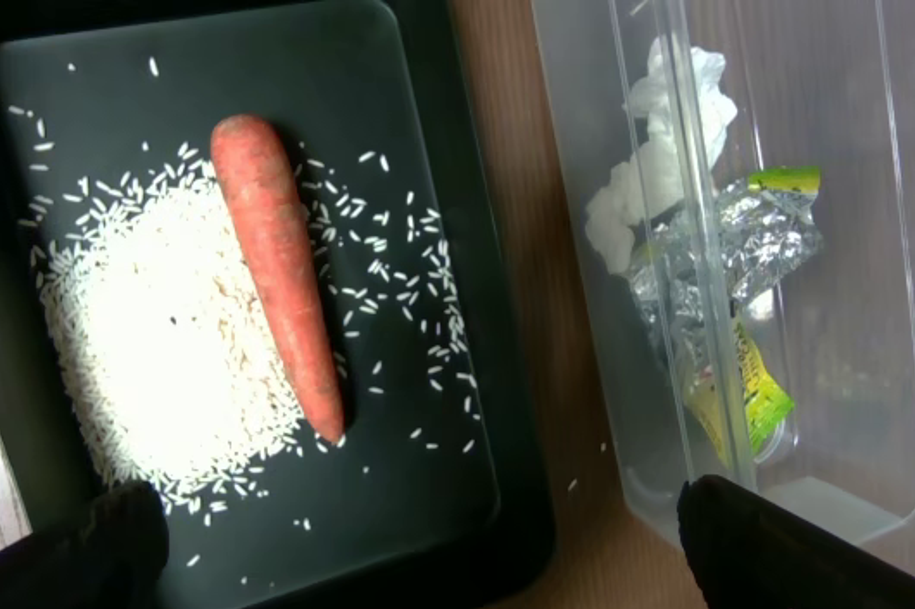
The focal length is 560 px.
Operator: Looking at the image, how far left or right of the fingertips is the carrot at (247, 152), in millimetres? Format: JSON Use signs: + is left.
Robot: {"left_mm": 65}
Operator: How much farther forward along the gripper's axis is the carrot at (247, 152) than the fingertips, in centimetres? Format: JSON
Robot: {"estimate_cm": 14.9}
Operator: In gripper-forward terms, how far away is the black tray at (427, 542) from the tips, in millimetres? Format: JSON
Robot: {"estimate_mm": 121}
